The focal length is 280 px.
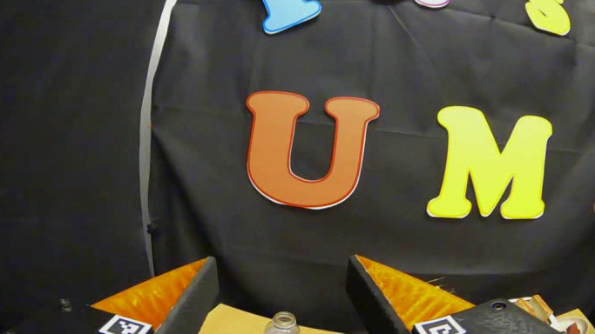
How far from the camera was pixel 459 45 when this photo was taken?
1.695ft

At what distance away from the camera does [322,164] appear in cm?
60.1

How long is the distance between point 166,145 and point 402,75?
605mm

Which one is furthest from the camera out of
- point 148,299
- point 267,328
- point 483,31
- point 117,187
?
point 117,187

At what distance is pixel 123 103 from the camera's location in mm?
590

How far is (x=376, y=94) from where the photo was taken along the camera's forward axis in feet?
1.879

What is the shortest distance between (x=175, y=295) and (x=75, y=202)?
0.653 meters

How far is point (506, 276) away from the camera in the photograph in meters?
0.507

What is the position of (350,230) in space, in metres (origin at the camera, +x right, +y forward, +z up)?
(0.118, 0.598, -0.163)

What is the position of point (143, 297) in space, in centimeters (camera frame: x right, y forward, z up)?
(-6.3, 9.1, -6.4)

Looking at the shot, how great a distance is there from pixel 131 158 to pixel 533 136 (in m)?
1.016

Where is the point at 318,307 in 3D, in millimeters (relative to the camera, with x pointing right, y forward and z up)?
(53, 629, -412)

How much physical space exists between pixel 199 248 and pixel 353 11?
2.626ft

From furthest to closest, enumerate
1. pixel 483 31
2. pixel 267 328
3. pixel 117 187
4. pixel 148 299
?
pixel 117 187, pixel 483 31, pixel 267 328, pixel 148 299

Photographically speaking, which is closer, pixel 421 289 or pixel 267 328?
pixel 421 289

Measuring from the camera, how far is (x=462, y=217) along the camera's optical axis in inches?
21.36

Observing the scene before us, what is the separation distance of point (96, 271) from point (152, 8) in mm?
848

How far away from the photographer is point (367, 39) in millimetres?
567

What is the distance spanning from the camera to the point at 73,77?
459mm

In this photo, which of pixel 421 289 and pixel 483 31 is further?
pixel 483 31

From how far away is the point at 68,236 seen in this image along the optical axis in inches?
19.91

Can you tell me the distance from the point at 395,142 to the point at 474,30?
0.388 meters

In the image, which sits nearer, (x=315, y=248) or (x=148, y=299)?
(x=148, y=299)
